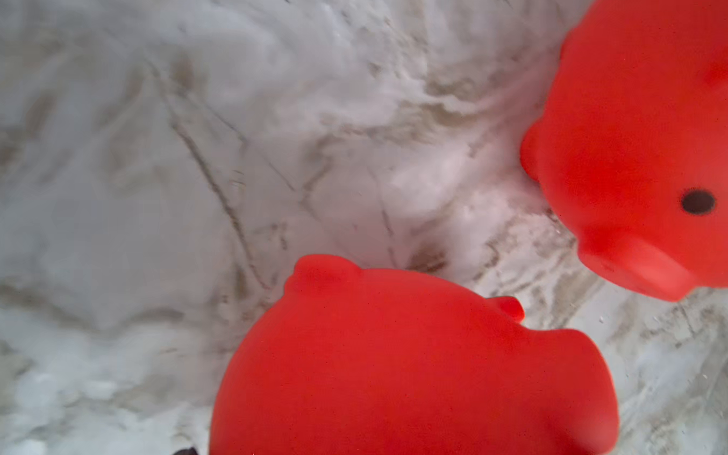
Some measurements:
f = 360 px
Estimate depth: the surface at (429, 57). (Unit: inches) 6.5 inches
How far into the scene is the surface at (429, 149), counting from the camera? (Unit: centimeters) 16.4 centimeters
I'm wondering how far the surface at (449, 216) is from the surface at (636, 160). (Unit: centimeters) 7.6 centimeters
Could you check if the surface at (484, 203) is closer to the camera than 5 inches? No
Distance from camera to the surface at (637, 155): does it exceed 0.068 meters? Yes
